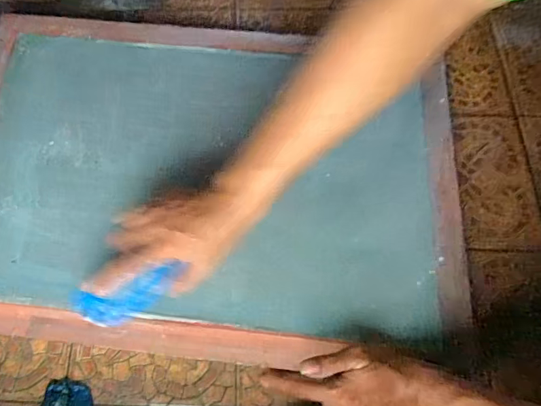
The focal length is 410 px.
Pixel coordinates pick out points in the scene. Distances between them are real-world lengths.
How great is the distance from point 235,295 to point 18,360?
10.68 inches

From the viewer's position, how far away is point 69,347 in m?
0.46

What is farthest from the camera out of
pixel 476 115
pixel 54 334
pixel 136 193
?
pixel 476 115

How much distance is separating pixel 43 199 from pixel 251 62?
34.2 centimetres

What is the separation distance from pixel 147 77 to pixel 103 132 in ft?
0.35

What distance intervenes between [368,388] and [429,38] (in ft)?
1.07

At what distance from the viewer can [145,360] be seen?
46.1cm

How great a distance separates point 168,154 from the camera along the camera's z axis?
0.53 metres

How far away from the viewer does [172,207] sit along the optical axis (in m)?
0.41

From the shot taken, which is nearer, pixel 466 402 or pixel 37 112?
pixel 466 402

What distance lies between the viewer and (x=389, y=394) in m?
0.44

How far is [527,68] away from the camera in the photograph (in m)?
0.66

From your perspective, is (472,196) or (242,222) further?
(472,196)

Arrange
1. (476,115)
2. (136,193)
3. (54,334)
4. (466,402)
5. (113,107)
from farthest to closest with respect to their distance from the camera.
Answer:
(476,115) > (113,107) > (136,193) > (54,334) > (466,402)

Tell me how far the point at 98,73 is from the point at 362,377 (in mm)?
517

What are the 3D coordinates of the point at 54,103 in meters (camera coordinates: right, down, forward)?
(-0.308, -0.141, 0.541)

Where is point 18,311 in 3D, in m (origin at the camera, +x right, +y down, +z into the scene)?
(-0.296, 0.128, 0.437)

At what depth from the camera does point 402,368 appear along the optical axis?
0.44 m

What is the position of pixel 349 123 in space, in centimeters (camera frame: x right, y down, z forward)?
(6.5, -6.8, 36.9)

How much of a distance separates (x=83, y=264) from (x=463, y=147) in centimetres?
52.3

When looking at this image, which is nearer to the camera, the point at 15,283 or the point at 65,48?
the point at 15,283

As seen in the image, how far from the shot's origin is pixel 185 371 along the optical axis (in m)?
0.47

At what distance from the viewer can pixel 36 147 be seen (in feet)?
1.68
